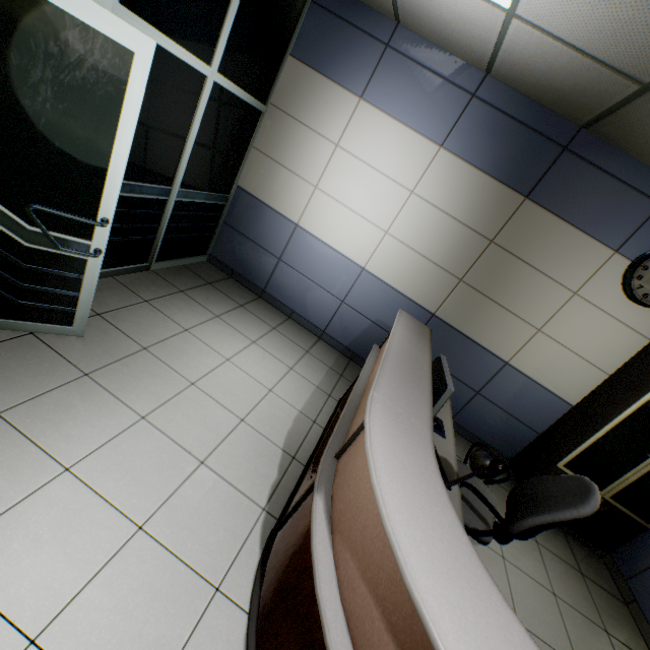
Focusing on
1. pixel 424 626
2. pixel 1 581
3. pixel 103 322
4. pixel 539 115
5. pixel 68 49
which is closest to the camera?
pixel 424 626

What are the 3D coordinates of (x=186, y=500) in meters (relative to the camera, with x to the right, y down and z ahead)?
(-0.81, 1.02, 1.90)

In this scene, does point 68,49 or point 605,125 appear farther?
point 605,125

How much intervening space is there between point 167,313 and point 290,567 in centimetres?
251

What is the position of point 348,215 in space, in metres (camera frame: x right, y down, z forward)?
(0.28, -1.29, 3.83)

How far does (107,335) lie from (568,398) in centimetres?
470

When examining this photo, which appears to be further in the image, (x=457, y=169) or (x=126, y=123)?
(x=457, y=169)

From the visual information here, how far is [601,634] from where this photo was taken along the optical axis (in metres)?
2.69

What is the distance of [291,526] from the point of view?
1742 mm

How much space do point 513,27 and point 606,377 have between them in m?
3.40

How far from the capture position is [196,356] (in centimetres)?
290

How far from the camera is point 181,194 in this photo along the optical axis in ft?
11.1

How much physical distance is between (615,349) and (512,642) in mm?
3687

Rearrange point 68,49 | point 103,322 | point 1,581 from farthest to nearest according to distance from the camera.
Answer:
point 103,322
point 68,49
point 1,581

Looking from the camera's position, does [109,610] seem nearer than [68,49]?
Yes

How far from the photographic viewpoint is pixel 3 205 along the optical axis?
70.2 inches

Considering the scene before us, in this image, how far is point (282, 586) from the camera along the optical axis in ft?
4.90

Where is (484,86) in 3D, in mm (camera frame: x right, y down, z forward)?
(1533, -2283, 3115)

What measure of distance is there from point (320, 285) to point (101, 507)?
310cm

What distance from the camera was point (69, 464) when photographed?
5.72 feet

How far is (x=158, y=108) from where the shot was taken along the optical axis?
103 inches

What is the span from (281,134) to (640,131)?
329cm

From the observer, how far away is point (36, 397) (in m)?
1.93
